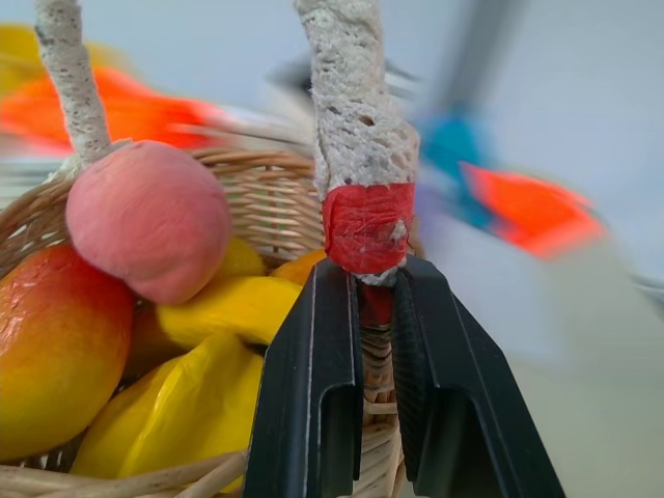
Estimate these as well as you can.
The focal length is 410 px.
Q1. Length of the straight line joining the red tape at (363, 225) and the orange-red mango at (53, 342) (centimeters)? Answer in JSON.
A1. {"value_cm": 12.5}

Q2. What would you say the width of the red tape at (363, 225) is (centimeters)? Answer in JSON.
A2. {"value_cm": 1.6}

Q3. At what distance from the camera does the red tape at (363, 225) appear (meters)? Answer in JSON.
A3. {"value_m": 0.074}

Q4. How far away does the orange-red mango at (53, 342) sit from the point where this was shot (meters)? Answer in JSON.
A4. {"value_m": 0.140}

